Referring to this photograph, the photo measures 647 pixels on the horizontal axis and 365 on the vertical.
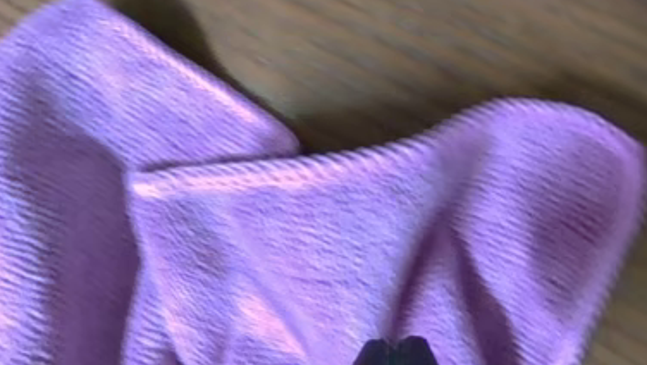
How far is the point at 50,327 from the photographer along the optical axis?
0.149 m

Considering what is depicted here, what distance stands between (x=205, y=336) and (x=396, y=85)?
3.25 inches

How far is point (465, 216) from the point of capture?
133 millimetres

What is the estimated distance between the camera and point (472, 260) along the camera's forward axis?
0.438ft

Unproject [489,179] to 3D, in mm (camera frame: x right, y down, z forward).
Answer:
(40, -1, 130)

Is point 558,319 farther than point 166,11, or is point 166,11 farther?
point 166,11

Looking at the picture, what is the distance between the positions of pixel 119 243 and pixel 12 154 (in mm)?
35

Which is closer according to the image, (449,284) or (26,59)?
(449,284)

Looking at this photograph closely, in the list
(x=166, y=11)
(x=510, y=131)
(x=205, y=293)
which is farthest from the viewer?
(x=166, y=11)

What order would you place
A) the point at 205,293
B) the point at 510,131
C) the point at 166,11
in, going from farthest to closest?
1. the point at 166,11
2. the point at 205,293
3. the point at 510,131

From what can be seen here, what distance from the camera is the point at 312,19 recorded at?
154mm

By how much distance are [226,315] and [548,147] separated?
91 mm

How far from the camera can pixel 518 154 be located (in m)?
0.128

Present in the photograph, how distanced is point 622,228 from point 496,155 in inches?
1.33

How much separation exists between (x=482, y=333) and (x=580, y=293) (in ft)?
0.083

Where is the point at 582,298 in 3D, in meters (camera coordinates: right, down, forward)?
(0.061, 0.028, 0.126)

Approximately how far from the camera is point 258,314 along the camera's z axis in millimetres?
146

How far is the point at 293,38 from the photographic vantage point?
156mm

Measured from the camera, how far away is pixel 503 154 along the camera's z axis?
0.421 feet

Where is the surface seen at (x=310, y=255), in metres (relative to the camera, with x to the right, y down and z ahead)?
(-0.002, 0.017, 0.128)

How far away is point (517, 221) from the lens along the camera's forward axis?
129 mm

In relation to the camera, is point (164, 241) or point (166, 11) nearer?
point (164, 241)

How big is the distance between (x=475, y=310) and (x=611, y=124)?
0.179 feet
